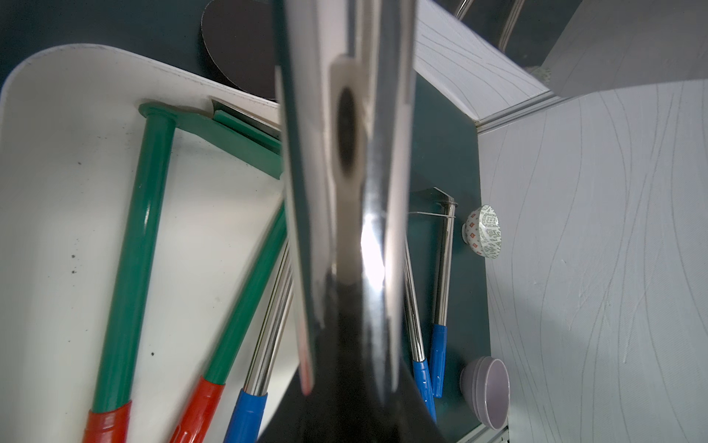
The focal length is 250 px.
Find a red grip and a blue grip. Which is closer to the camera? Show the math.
Red grip: pixel (188, 429), depth ~ 21.6 cm
Blue grip: pixel (438, 345), depth ~ 44.8 cm
Depths: 21.6 < 44.8
Closer to the camera: red grip
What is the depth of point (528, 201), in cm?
64.5
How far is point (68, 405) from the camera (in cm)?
18.4
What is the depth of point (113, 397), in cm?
18.4
